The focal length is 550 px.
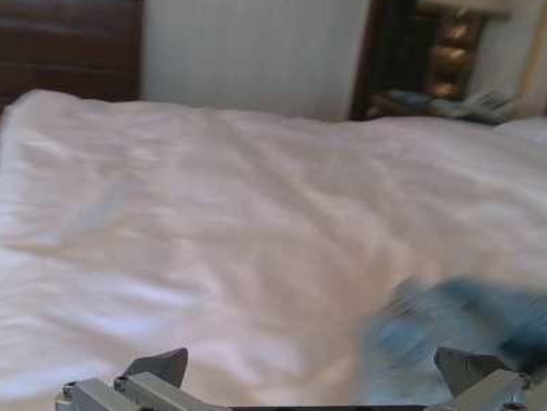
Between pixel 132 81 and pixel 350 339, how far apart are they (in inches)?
104.31

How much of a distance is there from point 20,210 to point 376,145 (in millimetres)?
1094

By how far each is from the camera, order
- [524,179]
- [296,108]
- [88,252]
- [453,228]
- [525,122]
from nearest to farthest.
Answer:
[88,252]
[453,228]
[524,179]
[525,122]
[296,108]

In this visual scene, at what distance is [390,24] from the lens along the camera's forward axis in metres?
3.808

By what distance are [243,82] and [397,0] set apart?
3.871ft

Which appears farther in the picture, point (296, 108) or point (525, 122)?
point (296, 108)

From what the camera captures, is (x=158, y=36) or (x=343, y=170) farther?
(x=158, y=36)

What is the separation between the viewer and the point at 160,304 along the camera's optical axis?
0.610m

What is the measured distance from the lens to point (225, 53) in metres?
3.637

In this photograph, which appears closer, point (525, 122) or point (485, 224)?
point (485, 224)

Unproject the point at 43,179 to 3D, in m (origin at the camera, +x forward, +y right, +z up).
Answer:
(0.905, -0.376, 0.042)

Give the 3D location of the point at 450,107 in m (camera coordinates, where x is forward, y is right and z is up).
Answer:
(2.530, 0.816, 0.450)

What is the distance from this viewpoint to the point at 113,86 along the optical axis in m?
2.963

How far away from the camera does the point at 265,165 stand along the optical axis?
1.177 metres

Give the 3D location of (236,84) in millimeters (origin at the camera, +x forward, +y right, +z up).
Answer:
(3742, -246, 816)

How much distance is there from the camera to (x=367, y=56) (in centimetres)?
388.4

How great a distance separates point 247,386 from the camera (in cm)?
51.8

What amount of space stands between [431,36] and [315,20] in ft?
2.650

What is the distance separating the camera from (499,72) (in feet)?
8.956

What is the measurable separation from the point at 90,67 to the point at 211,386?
2688mm

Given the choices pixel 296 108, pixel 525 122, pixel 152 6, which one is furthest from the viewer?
pixel 296 108

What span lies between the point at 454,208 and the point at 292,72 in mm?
2916

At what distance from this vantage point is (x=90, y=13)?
2804mm
